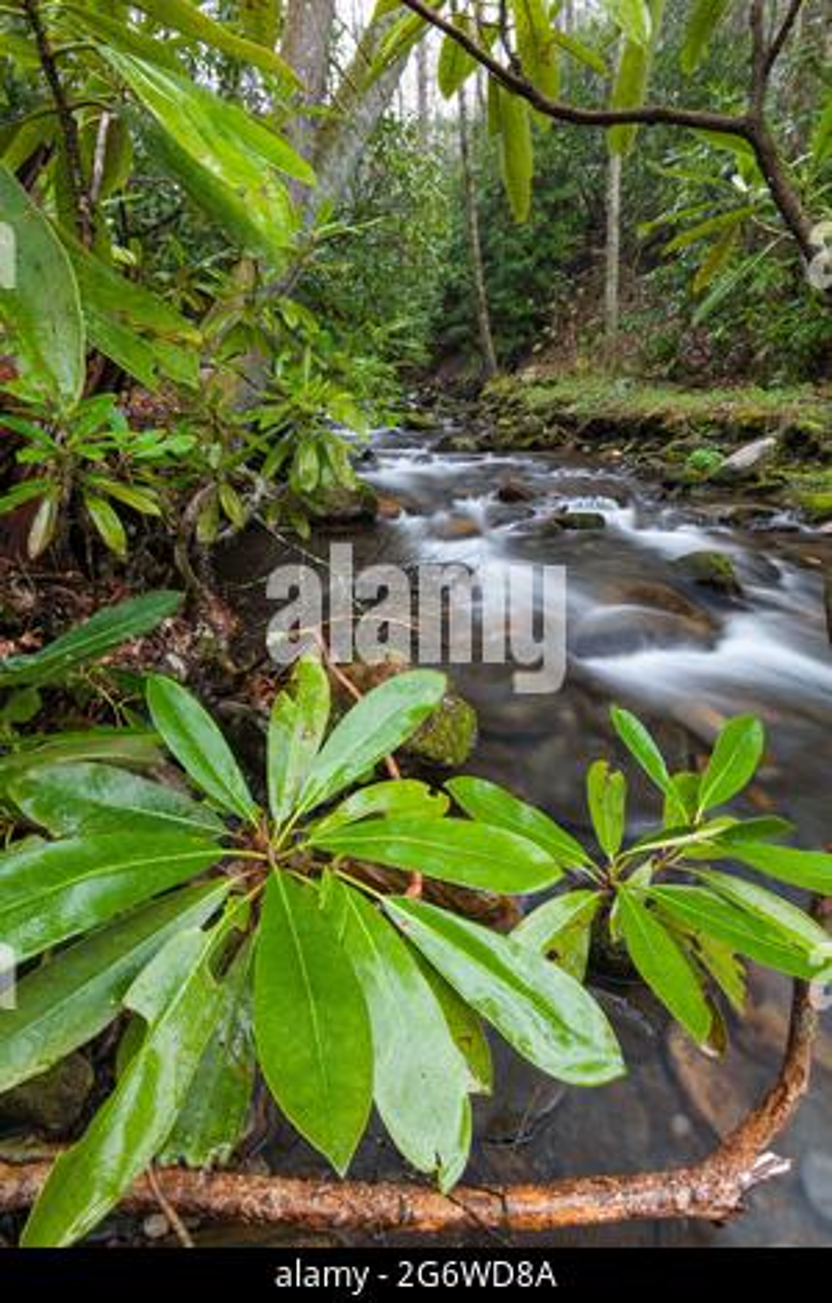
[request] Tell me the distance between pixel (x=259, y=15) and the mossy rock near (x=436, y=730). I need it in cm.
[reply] 137.3cm
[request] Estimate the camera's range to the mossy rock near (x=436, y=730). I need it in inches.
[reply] 78.3in
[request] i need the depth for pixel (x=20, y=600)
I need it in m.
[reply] 1.794m
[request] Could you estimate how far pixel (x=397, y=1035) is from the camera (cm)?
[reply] 80.9cm
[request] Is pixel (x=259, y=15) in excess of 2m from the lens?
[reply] no
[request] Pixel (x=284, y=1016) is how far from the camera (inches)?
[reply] 30.6in
